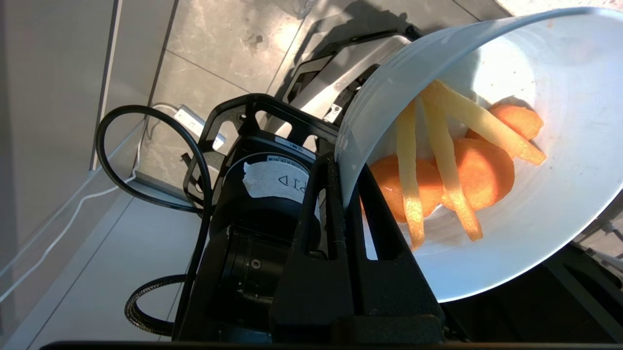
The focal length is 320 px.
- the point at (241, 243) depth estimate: 7.6 in
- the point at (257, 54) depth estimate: 43.0 in
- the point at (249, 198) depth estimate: 8.7 in
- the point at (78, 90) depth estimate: 24.6 in
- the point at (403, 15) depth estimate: 38.9 in
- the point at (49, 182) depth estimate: 26.8 in
